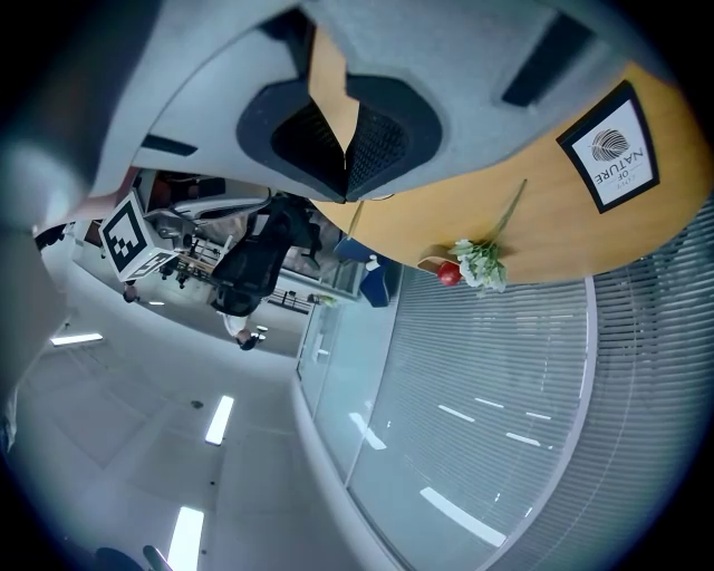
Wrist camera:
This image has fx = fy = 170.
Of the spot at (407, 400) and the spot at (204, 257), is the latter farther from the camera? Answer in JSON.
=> {"result": true}
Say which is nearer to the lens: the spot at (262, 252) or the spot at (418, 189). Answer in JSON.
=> {"result": "spot at (418, 189)"}
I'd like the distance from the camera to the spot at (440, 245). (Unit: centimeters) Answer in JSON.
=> {"result_cm": 46.4}
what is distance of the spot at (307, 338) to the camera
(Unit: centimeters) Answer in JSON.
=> {"result_cm": 361.9}
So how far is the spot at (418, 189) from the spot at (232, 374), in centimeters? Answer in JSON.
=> {"result_cm": 459.2}
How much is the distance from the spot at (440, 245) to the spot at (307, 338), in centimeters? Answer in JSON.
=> {"result_cm": 365.2}
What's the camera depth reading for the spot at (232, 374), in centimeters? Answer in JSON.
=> {"result_cm": 310.4}
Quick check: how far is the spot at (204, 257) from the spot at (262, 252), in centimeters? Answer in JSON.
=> {"result_cm": 395.3}
